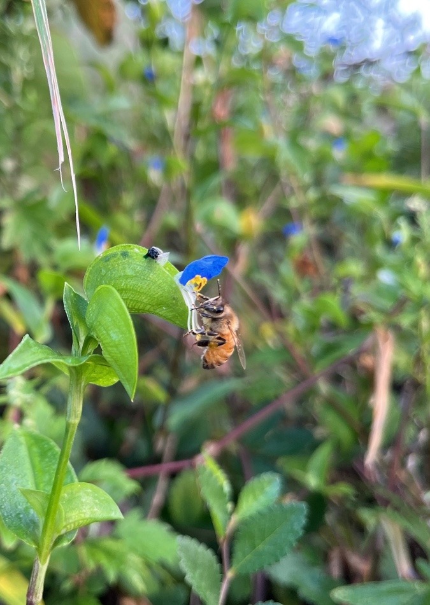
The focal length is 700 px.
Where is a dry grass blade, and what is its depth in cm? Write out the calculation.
Pixel: (379, 392)
Edge pixels: (371, 469), (386, 330)
Apparent size = √((386 - 371)² + (469 - 330)²) = 140 px
Real size ≈ 4.2 cm
Distance from the camera = focal length × real size / apparent size = 700 × 4.2 / 140 = 21.0 cm
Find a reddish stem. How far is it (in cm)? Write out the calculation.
Pixel: (245, 424)
Edge pixels: (134, 478), (369, 344)
Apparent size = √((369 - 134)² + (478 - 344)²) = 271 px
Real size ≈ 8.1 cm
Distance from the camera = focal length × real size / apparent size = 700 × 8.1 / 271 = 20.9 cm
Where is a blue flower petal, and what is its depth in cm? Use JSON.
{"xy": [204, 268], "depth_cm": 11.4}
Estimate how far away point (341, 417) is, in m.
0.222
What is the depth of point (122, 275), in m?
0.100
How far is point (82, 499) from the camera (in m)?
0.105
